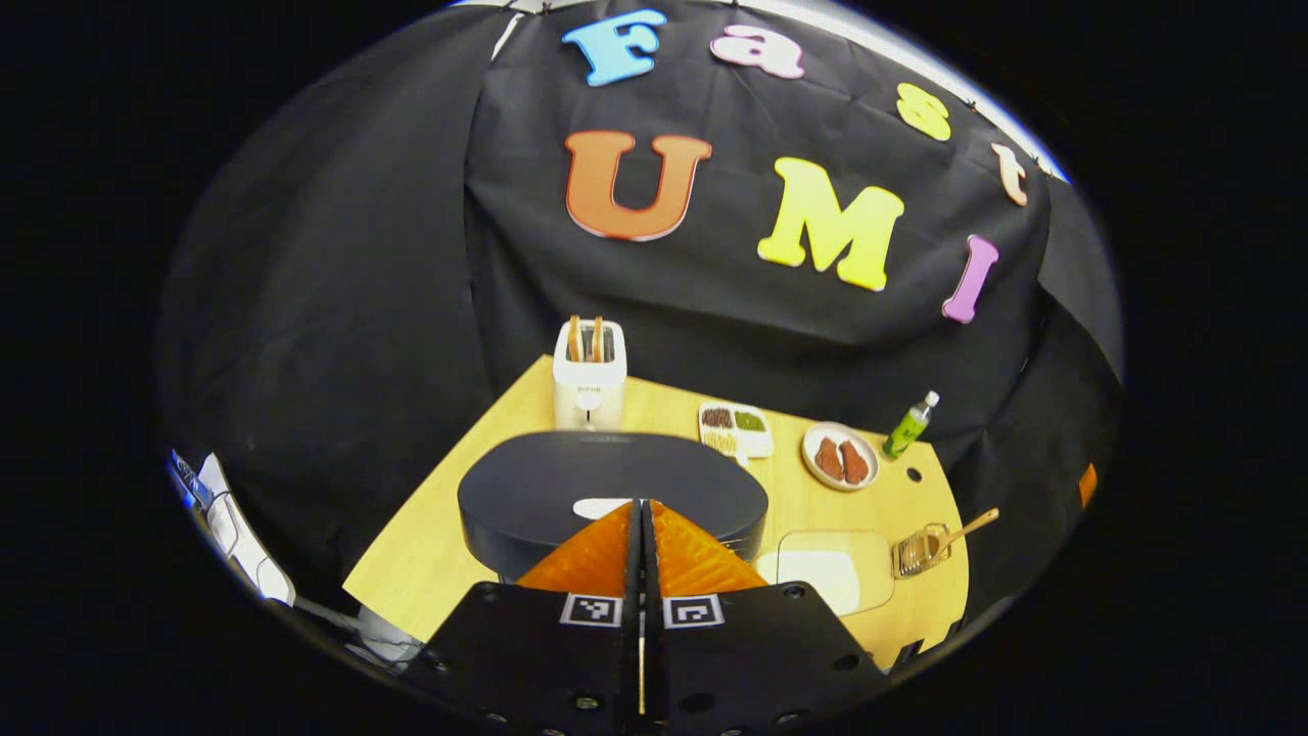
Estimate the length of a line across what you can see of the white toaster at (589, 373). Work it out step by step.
Real size ≈ 11.3 cm
Opposite edges: (552, 373), (626, 373)
Apparent size = 626 − 552 = 74 px
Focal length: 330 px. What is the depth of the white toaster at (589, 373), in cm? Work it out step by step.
Distance = focal length × real size ÷ apparent size = 330 × 11.3 ÷ 74 = 50.4 cm
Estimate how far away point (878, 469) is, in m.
0.522
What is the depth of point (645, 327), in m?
0.768
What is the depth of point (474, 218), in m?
0.641
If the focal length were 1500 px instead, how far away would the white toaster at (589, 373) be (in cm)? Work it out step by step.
Distance = focal length × real size ÷ apparent size = 1500 × 11.3 ÷ 74 = 229.1 cm
